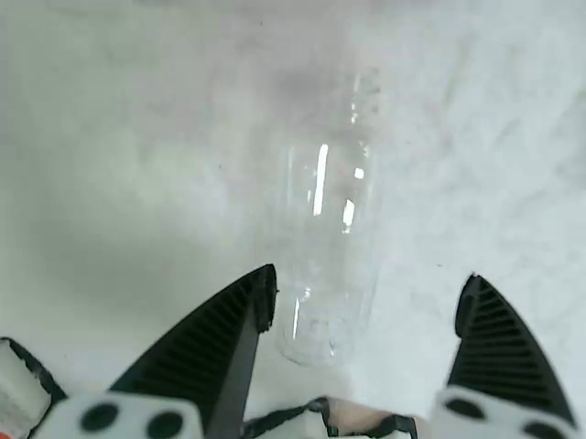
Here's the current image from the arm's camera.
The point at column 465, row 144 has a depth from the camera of 0.155 m.
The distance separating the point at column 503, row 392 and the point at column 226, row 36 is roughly 0.127 m.
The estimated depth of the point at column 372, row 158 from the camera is 0.159 m.
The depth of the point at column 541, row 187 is 0.163 m.
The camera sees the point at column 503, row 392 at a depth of 0.079 m.
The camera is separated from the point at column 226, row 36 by 0.137 m.
